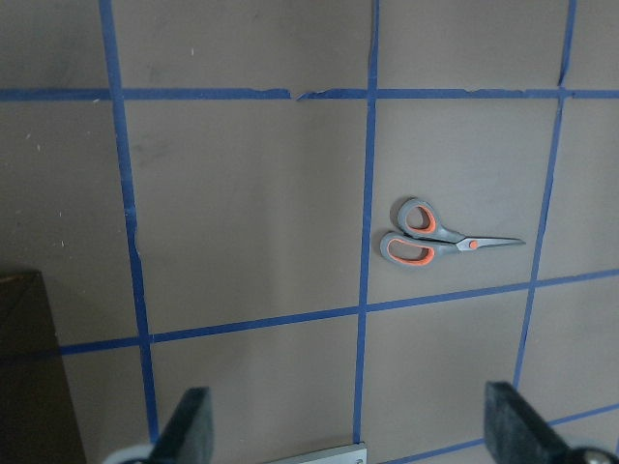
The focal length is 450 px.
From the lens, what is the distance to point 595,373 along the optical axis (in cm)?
67.8

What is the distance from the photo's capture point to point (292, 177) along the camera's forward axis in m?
0.451

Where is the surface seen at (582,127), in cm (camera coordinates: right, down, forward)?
(32.6, -12.8, 53.7)

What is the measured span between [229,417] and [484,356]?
338mm

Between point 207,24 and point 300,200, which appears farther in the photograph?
point 300,200

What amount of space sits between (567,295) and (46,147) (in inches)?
25.11

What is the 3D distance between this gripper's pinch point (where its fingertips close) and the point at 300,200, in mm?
314

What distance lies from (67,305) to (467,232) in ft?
1.427

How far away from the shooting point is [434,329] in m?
0.560

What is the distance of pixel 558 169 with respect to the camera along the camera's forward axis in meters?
0.545

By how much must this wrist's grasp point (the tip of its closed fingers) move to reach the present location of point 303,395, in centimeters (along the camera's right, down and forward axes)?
(-2.1, 13.4, 37.1)

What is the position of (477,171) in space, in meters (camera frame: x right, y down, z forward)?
(0.190, -0.071, 0.512)

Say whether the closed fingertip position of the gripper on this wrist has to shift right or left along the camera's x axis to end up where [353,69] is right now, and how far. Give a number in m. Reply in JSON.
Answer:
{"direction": "right", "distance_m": 0.029}

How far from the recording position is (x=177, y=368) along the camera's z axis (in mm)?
475

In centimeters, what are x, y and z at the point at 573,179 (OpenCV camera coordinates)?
(32.5, -6.7, 55.6)

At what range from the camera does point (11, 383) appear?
33.6 centimetres

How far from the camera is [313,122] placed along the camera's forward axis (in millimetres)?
441

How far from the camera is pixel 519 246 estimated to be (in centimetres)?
56.2

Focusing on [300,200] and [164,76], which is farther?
[300,200]

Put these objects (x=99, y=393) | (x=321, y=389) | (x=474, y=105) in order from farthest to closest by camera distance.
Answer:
1. (x=321, y=389)
2. (x=474, y=105)
3. (x=99, y=393)

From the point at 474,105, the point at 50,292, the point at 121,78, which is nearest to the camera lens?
the point at 121,78

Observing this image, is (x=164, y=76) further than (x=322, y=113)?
No

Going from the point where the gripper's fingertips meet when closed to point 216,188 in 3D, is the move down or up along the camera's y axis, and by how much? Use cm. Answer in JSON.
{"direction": "up", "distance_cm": 10.1}

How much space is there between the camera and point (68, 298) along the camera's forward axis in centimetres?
42.2

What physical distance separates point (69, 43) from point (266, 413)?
0.424 m

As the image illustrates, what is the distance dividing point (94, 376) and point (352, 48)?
41.2cm

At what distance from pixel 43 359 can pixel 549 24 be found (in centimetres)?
61.2
